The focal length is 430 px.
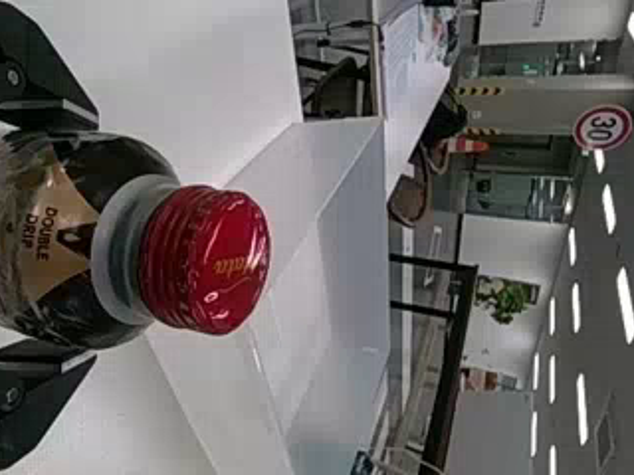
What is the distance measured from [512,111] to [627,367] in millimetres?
4407

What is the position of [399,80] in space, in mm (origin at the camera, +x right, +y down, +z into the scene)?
(224, -436, 1203)

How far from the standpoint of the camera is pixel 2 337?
0.612ft

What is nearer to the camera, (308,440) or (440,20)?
(308,440)

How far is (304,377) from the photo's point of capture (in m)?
0.544

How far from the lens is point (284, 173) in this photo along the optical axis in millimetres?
337

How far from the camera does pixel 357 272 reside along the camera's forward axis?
0.524 m

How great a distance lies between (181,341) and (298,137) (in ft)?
0.729

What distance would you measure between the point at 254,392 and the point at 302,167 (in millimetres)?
177

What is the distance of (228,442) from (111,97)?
24.6cm

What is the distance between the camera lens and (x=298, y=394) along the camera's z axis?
531 millimetres

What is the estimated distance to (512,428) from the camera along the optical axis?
1.447 meters

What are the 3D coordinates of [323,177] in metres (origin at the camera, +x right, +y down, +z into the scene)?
(0.004, -0.045, 0.319)

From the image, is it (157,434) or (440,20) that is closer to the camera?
(157,434)

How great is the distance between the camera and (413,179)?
176.2 cm

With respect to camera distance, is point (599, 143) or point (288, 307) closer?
point (288, 307)

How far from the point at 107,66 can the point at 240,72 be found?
0.436 ft

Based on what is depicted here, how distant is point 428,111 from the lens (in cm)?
176.5

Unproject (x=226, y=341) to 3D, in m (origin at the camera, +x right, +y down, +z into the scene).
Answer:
(-0.047, 0.054, 0.220)

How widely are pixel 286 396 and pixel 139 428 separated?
0.784 ft

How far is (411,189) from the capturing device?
5.662 feet

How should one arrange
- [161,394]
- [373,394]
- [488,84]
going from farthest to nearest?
[488,84], [373,394], [161,394]

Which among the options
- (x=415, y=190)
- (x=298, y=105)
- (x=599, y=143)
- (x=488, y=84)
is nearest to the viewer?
(x=298, y=105)
